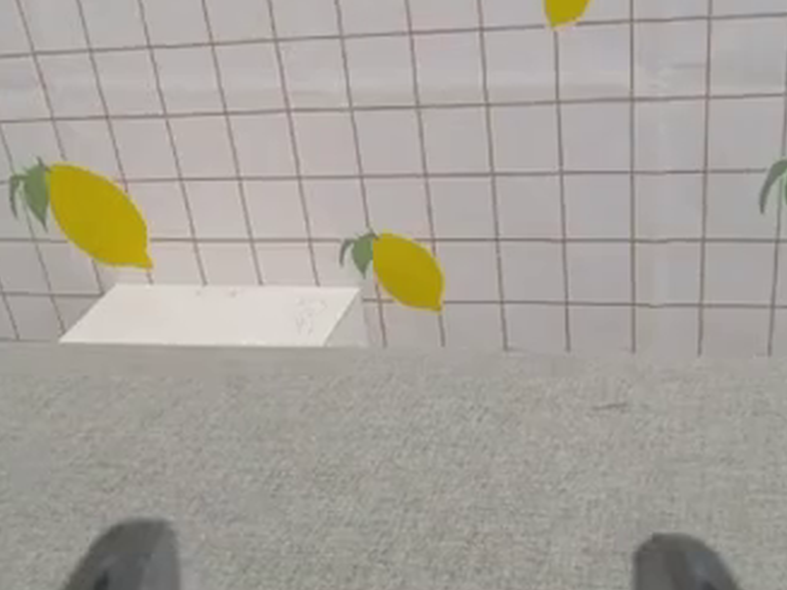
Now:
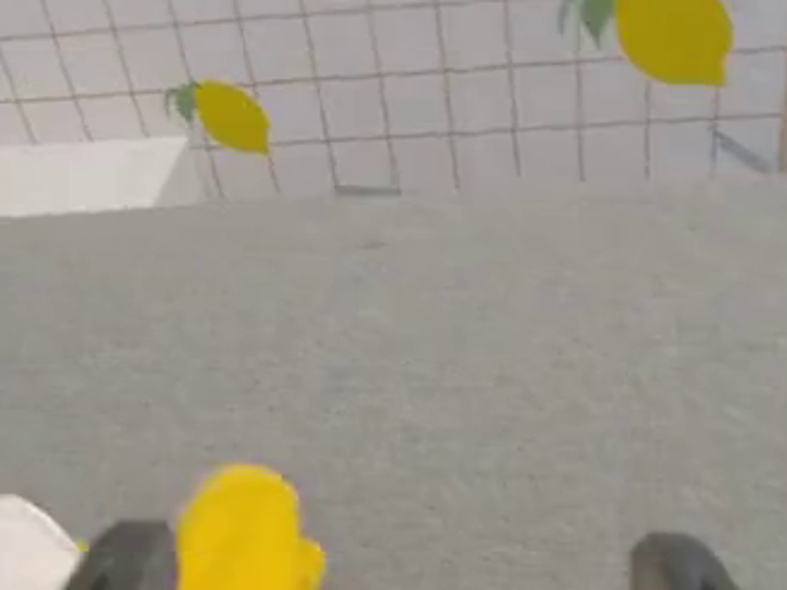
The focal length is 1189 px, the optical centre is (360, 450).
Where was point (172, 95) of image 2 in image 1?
[348, 245]
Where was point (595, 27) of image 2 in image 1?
out of view
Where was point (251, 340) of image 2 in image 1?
[488, 503]
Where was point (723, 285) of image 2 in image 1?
out of view
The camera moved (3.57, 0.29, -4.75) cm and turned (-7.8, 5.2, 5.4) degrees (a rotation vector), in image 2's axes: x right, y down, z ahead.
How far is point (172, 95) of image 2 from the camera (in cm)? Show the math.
Match in image 1: (348, 245)
Lens distortion: small
Without the rotation = (348, 245) rotated by (7.8, -5.2, -5.4) degrees = (210, 79)
Disparity in x = 210 - 172 = 38 px
Pixels from centre = 210 - 360 = -150 px
Depth = (focal length * move right - pixels from centre * move ahead) / disparity = (1189 * 3.57 - (-150) * (-4.75)) / 38 = (4244.73 - 712.5) / 38 = 3532.23 / 38 = 93.0 cm
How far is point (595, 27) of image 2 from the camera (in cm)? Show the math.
Match in image 1: out of view, so can't triangulate
Depth ~ 84.7 cm
